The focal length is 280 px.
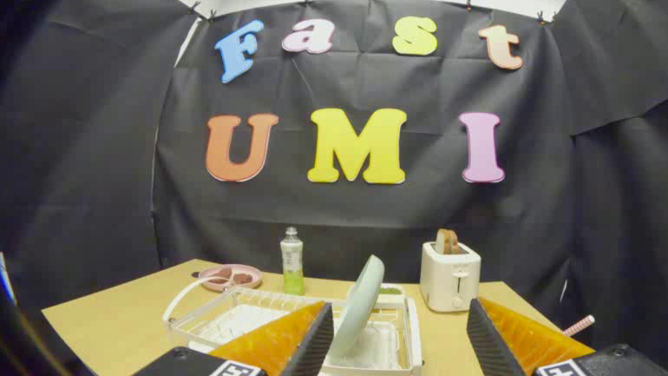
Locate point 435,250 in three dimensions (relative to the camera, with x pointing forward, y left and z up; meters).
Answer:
(0.711, -0.273, -0.198)

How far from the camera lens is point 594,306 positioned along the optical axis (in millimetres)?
575

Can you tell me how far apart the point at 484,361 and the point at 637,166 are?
35.97 inches

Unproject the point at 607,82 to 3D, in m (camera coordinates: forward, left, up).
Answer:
(0.533, -0.897, 0.453)

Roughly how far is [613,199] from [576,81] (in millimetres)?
590

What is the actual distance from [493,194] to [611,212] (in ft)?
1.536

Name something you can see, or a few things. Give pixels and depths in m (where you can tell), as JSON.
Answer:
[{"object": "pink dish", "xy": [238, 276], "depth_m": 0.830}, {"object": "white wire dish rack", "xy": [375, 344]}, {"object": "striped stick", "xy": [579, 326]}, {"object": "green bottle", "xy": [291, 263], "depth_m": 0.742}, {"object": "pale green plate", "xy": [359, 306]}, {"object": "white toaster", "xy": [450, 275], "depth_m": 0.580}]

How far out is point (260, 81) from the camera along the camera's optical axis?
105.4 cm

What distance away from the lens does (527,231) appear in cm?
87.8

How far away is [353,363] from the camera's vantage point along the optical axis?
0.369 metres

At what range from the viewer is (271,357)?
0.279 ft

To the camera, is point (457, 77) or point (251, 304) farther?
point (457, 77)

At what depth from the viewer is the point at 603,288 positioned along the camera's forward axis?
55.5 cm

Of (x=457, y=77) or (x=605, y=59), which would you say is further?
(x=457, y=77)

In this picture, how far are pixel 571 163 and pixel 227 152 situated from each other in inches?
55.00

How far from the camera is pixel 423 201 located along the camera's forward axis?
0.948 m

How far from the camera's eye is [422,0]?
0.969m

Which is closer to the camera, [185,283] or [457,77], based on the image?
[185,283]
